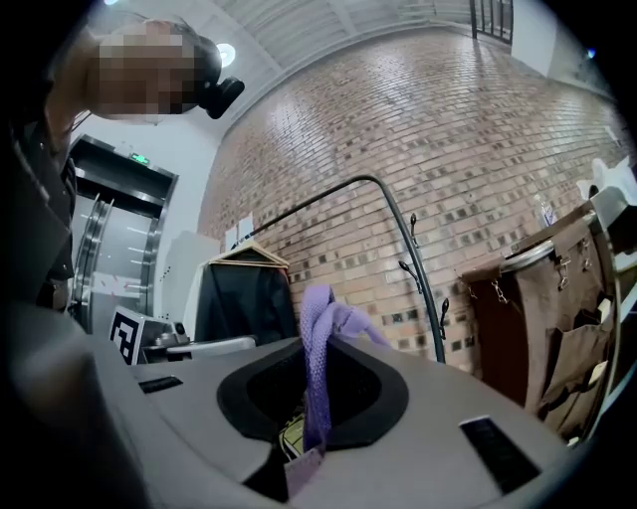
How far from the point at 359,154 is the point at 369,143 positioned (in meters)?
0.111

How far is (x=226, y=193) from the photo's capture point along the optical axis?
1.710m

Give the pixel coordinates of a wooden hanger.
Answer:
(249,263)

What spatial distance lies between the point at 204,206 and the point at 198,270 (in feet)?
6.744

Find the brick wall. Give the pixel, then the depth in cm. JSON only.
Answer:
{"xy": [366, 247], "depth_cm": 73.3}

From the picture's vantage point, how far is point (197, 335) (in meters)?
0.508

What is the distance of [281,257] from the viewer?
3.261 feet

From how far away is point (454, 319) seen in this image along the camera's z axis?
0.481 meters

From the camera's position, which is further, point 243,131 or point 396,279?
point 243,131

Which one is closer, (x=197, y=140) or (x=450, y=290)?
(x=450, y=290)

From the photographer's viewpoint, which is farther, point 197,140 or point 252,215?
point 197,140

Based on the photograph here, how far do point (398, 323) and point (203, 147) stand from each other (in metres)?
4.471

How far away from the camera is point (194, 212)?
2.119m

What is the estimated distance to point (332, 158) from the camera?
0.954 m

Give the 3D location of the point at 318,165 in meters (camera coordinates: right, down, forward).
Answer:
(-0.008, -0.645, 1.005)

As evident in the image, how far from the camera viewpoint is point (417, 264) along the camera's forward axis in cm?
40.9

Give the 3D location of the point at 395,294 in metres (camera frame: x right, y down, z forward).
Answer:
(0.345, 0.185, 0.625)

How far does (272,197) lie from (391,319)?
3.915 feet

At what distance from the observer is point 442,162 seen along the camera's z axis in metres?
0.602
